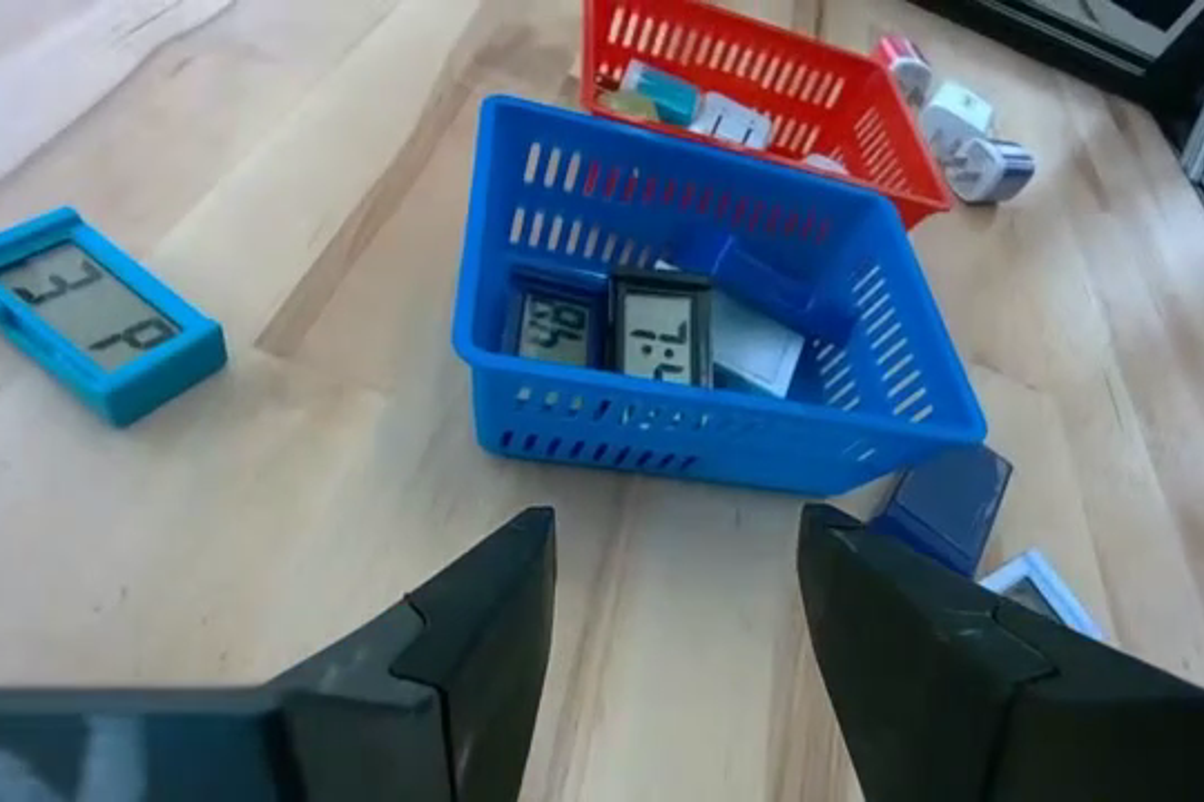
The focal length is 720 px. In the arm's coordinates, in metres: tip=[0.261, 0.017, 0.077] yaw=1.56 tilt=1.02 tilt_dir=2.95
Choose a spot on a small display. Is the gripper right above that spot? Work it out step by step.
Small display: pixel (72, 292)
Where the gripper would land: (547, 702)
Error right in the image ≈ -0.142 m
Error up in the image ≈ 0.091 m
Image right, in the arm's axes = (cos(yaw), sin(yaw)) = (cos(1.56), sin(1.56)) = (0.011, 1.000)
Image up, in the arm's axes = (-sin(yaw), cos(yaw)) = (-1.000, 0.011)
Move = error right * image right + error up * image up = -0.142 * (0.011, 1.000) + 0.091 * (-1.000, 0.011) = (-0.093, -0.141) m
Goal = tip + move = (0.261, 0.017) + (-0.093, -0.141) = (0.168, -0.124) m
Distance to move = sqrt((-0.093)^2 + (-0.141)^2) = 0.169 m
Lined up (within 0.02 m)? 0.169 >= 0.02, so no
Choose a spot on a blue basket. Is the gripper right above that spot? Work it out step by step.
Blue basket: pixel (594, 188)
Where the gripper would land: (547, 702)
Error right in the image ≈ -0.002 m
Error up in the image ≈ 0.167 m
Image right, in the arm's axes = (cos(yaw), sin(yaw)) = (cos(1.56), sin(1.56)) = (0.011, 1.000)
Image up, in the arm's axes = (-sin(yaw), cos(yaw)) = (-1.000, 0.011)
Move = error right * image right + error up * image up = -0.002 * (0.011, 1.000) + 0.167 * (-1.000, 0.011) = (-0.167, 0.000) m
Goal = tip + move = (0.261, 0.017) + (-0.167, 0.000) = (0.094, 0.017) m
Distance to move = sqrt((-0.167)^2 + 0.000^2) = 0.167 m
Lined up (within 0.02 m)? 0.167 >= 0.02, so no
